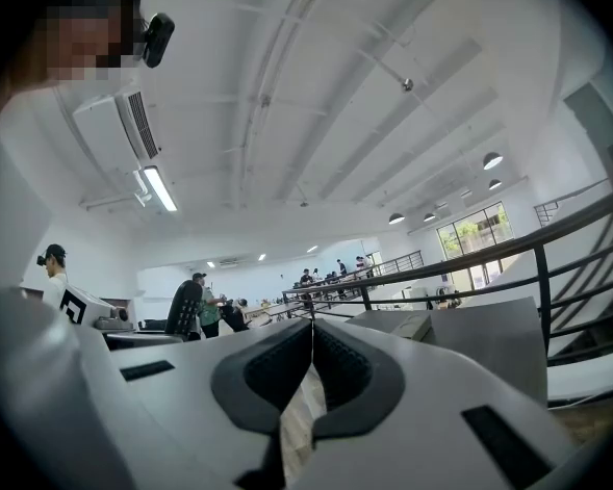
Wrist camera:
Next: the spot at (178, 189) or the spot at (329, 192), which is closer to the camera? The spot at (178, 189)
Would you say the spot at (230, 281) or the spot at (274, 138) is farther from the camera? The spot at (230, 281)
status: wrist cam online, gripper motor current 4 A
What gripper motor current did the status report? The status reported a gripper motor current of 4 A.
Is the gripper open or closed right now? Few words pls Closed or nearly closed, tips together.
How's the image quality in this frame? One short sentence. It's bright enough but a bit soft, with strong wide-angle distortion and dark corners.
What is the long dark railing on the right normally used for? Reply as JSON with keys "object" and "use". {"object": "railing", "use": "keeping people from falling off an edge and giving them something to hold"}
In terms of distance from the camera, does the spot at (416, 328) exceed the spot at (332, 156)? Write 1 for yes and 0 for no. 0
